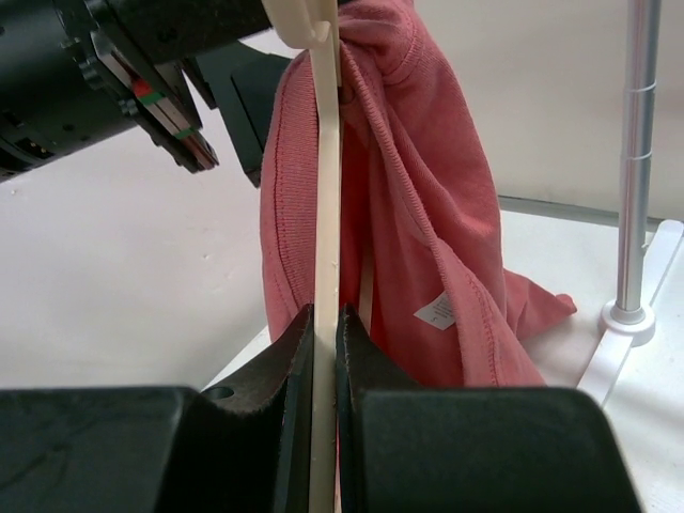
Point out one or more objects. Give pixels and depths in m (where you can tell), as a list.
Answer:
- hanger [328, 192]
- care label [435, 310]: 0.174 m

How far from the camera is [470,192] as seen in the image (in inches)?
7.00

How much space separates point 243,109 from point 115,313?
0.615 m

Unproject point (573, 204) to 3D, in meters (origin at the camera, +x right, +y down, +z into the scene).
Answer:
(0.405, -0.097, 0.742)

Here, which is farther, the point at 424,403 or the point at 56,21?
the point at 56,21

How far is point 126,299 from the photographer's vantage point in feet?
2.304

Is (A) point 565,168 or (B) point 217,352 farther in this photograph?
(B) point 217,352

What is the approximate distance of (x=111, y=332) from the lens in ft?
2.305

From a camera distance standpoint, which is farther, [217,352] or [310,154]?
[217,352]

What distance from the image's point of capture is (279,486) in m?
0.064

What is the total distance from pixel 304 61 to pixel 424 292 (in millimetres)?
97

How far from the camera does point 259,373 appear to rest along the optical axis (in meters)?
0.087

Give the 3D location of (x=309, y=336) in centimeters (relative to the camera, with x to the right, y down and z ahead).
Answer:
(-0.9, 2.1, 11.5)

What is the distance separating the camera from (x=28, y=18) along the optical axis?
0.141 m

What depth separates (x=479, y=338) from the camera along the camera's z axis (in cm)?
16.5

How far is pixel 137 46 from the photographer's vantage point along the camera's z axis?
123mm

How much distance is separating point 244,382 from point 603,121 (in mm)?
704

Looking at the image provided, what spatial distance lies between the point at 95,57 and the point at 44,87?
1.34 inches
